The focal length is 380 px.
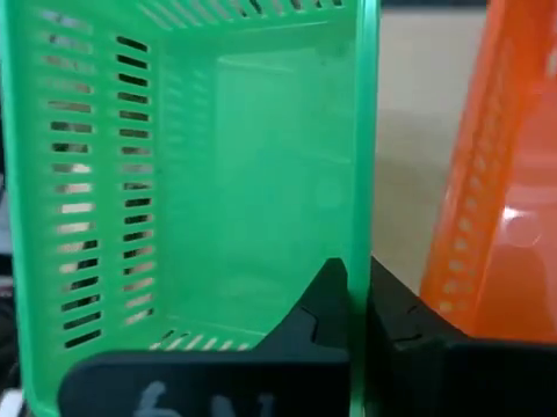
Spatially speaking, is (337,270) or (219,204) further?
(219,204)

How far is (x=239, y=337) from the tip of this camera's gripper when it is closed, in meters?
0.084

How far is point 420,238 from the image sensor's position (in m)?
0.306

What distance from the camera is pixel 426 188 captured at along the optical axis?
31.2cm

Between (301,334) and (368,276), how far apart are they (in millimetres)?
25

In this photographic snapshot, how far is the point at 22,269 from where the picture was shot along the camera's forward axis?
0.134 m

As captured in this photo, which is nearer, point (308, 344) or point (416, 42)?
point (308, 344)

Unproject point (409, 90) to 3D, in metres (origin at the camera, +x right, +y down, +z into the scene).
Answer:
(0.119, -0.107, 0.333)

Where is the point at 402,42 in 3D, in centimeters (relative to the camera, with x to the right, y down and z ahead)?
(11.7, -15.7, 34.6)

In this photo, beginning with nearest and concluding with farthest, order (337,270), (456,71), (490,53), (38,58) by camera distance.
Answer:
(337,270), (38,58), (490,53), (456,71)

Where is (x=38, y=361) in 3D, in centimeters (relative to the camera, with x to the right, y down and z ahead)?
(-8.5, 5.5, 13.8)

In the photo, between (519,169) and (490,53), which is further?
(519,169)

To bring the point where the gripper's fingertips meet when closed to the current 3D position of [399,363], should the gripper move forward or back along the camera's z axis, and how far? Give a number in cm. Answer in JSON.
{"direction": "back", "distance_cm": 5.0}

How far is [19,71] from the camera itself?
0.129 metres

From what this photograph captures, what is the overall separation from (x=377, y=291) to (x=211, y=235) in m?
0.112

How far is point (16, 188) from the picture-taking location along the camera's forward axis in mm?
131

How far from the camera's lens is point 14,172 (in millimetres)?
130

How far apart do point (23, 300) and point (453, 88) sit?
327mm

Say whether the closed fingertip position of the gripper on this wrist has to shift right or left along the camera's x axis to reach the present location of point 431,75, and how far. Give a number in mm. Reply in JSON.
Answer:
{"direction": "right", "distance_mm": 119}

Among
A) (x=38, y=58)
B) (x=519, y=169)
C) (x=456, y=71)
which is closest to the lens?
(x=38, y=58)

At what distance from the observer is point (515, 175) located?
0.253 m

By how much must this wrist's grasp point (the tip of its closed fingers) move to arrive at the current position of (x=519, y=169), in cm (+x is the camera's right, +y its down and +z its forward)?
(15.2, -4.6, 14.5)

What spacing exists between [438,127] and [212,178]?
224 mm

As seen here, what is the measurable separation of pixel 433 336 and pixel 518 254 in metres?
0.232

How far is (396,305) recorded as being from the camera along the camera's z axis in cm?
7.3

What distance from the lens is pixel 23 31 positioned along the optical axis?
130mm
